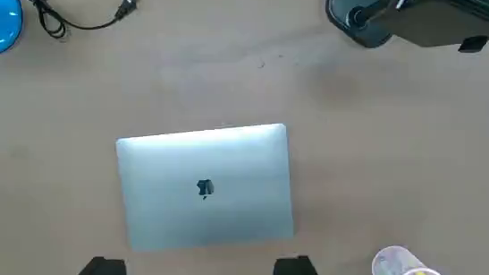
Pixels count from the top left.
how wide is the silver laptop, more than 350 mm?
No
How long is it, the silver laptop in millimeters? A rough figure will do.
Approximately 303 mm.
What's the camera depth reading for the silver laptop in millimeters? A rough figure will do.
Estimated at 628 mm.
